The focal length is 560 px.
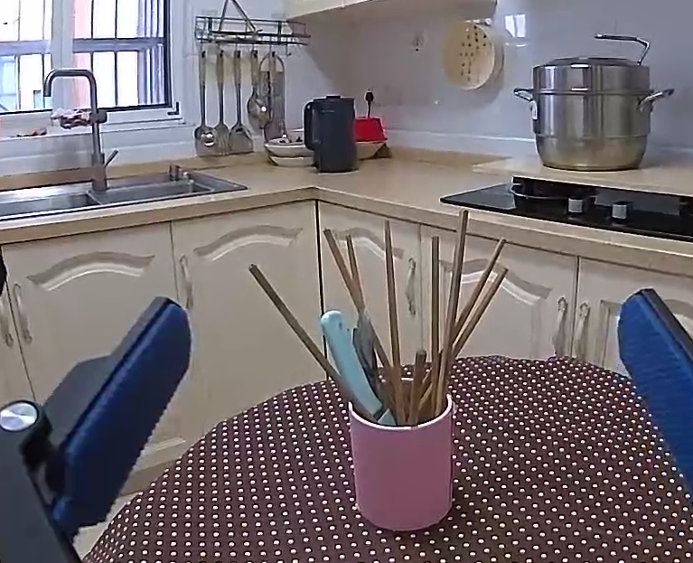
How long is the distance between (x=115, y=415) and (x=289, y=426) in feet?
1.717

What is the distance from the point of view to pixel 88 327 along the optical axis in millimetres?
1229

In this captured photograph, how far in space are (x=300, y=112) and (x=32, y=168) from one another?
1.042m

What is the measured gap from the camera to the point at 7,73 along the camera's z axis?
1.507 meters

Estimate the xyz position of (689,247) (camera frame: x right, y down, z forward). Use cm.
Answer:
(56.3, -3.0, 79.8)

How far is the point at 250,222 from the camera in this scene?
4.729ft

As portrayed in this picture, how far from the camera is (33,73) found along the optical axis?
5.110 feet

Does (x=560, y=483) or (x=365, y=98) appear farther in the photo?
(x=365, y=98)

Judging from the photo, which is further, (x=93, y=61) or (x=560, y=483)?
(x=93, y=61)

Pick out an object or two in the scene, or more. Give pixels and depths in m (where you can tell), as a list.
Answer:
- sink (95, 200)
- steel pot (592, 114): 1.048 m

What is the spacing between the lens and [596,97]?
1.028 meters

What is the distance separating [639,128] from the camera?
104.3cm

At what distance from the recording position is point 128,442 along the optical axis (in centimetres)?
9.0

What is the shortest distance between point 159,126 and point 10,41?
2.027ft

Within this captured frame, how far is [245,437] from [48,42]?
5.285 ft

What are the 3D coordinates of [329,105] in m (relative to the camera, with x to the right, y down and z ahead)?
(-0.057, -0.539, 1.653)

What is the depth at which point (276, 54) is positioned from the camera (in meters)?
1.940

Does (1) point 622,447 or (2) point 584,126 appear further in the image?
(2) point 584,126
